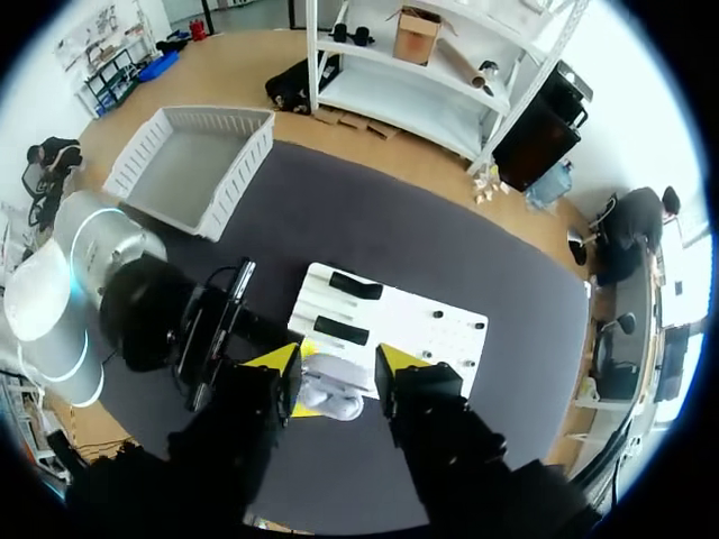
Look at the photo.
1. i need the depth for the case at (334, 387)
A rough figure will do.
5 in
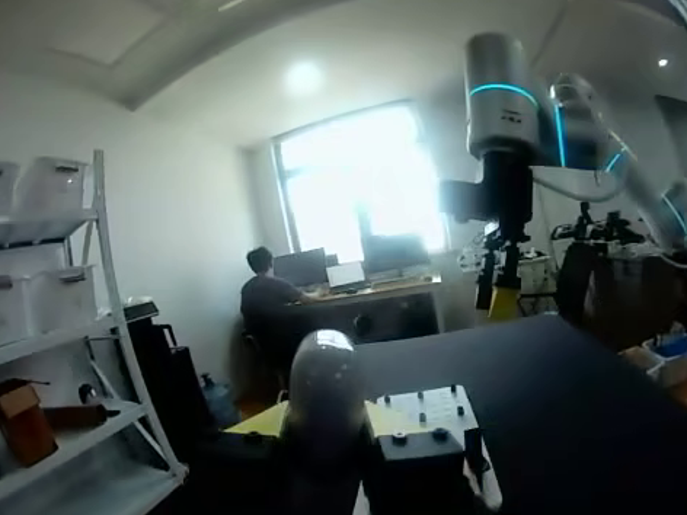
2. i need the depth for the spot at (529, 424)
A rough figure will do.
12 in
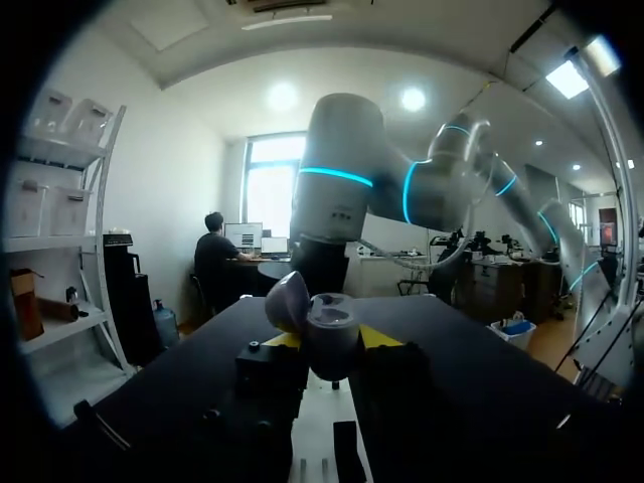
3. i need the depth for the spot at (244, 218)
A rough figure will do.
117 in
